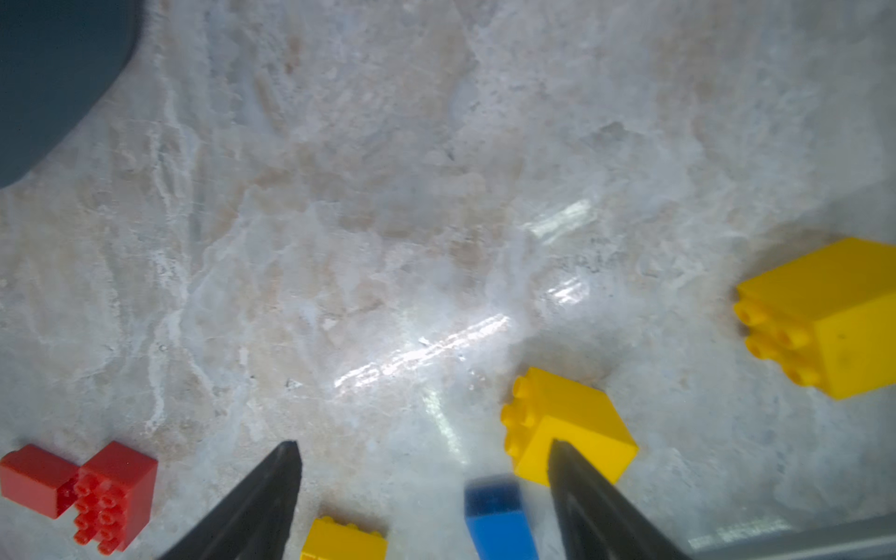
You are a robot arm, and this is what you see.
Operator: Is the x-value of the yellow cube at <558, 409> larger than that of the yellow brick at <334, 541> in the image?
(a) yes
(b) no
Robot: a
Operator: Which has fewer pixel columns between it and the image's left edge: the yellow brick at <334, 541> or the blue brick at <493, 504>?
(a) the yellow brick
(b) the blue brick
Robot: a
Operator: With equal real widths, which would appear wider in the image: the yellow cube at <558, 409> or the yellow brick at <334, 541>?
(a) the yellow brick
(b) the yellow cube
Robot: b
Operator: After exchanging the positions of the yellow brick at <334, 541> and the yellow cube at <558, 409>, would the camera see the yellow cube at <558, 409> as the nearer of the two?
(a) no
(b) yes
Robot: a
